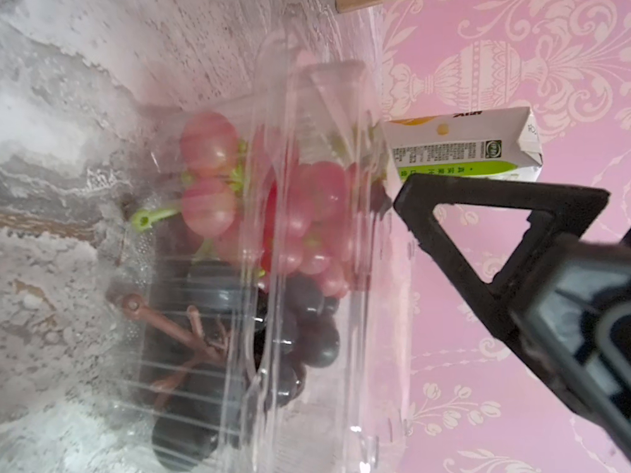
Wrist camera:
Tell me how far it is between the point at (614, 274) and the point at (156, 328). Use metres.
0.122 metres
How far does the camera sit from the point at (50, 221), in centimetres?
10.3 centimetres
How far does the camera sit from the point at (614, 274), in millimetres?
86 millimetres
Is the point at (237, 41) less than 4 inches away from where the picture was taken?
no
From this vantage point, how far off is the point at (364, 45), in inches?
18.7 inches
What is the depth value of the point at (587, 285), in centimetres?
8.7 centimetres
